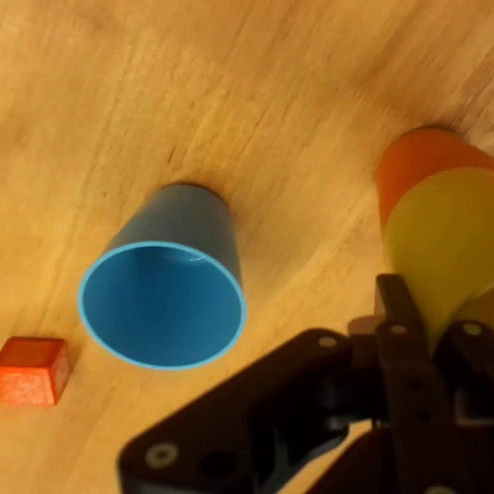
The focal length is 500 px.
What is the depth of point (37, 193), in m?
0.29
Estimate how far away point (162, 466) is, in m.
0.08
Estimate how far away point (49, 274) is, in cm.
32.1
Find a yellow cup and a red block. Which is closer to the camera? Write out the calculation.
Yellow cup: at (474, 213), depth ≈ 16.0 cm
Red block: at (31, 371), depth ≈ 32.8 cm
Depths: 16.0 < 32.8
Closer: yellow cup
